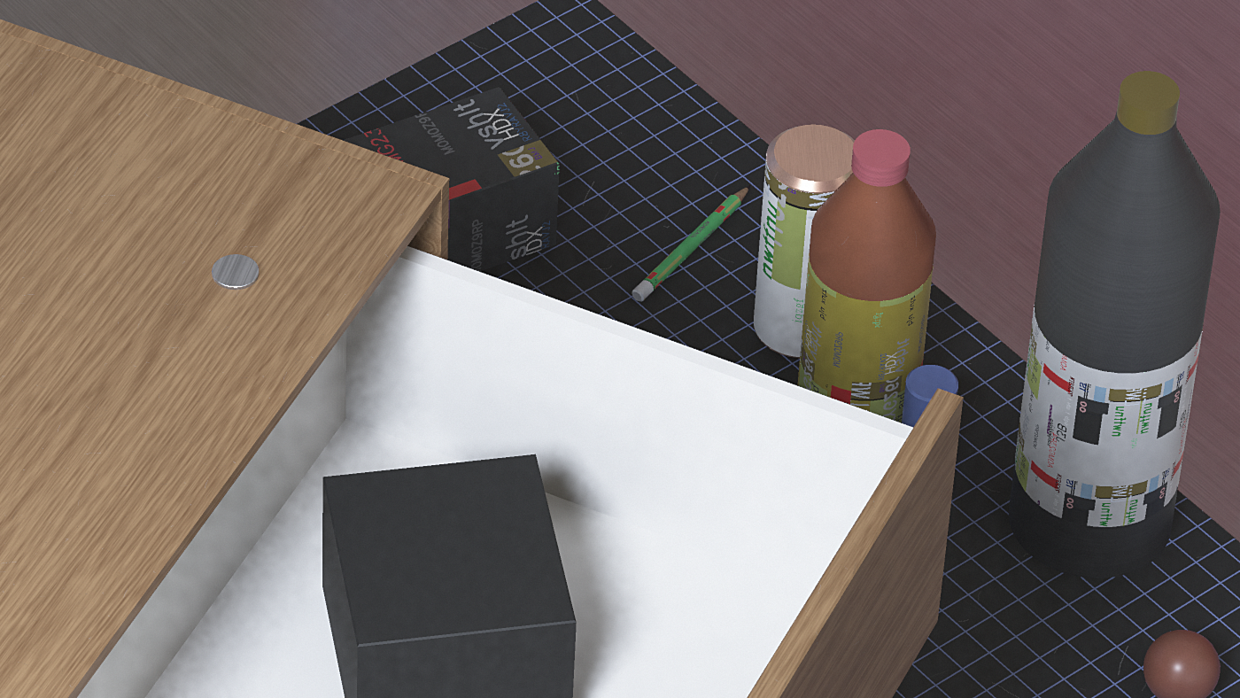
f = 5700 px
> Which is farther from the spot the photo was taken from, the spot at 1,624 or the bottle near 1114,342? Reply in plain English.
Probably the bottle near 1114,342.
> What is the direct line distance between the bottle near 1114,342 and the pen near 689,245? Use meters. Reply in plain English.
approx 0.36 m
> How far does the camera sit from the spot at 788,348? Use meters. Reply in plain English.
I'd say 3.14 m.
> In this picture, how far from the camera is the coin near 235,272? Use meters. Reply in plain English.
Its depth is about 2.49 m.
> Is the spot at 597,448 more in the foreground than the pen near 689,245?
Yes.
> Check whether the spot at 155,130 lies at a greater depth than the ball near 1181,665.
No.
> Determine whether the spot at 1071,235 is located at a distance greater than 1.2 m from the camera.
Yes.
